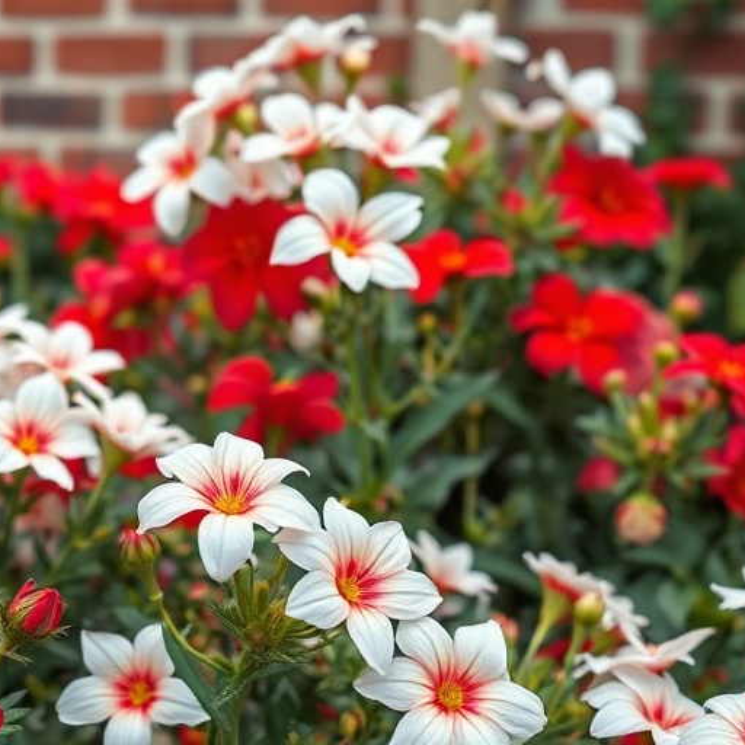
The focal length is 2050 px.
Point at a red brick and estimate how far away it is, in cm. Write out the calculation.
Location: (111, 54)
Edges: (57, 56), (165, 53)
Span in pixels = √((165 - 57)² + (56 - 53)²) = 108 px
Physical span ≈ 19.5 cm
Depth = focal length × physical span / span in pixels = 2050 × 19.5 / 108 = 370.1 cm
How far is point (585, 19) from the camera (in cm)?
355.4
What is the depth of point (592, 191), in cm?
279.2
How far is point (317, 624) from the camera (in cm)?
183.7
